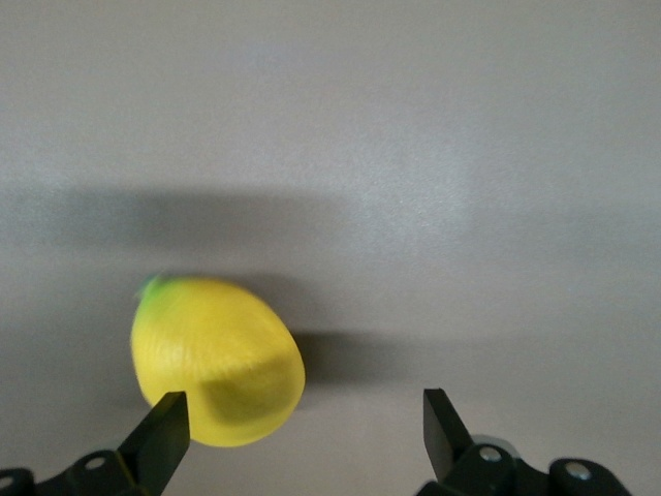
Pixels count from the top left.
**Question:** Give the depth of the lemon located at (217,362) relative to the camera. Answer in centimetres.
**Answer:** 15.9

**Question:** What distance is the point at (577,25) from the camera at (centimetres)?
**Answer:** 20.7

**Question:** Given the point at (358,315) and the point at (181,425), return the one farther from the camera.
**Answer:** point at (358,315)

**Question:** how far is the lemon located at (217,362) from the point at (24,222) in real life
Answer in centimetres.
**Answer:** 12.8

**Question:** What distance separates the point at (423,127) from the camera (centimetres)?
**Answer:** 20.6

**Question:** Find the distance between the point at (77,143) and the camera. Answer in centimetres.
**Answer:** 19.4

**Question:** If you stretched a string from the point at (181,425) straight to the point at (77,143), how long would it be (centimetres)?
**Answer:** 14.5

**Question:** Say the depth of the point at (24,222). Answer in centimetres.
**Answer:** 19.6

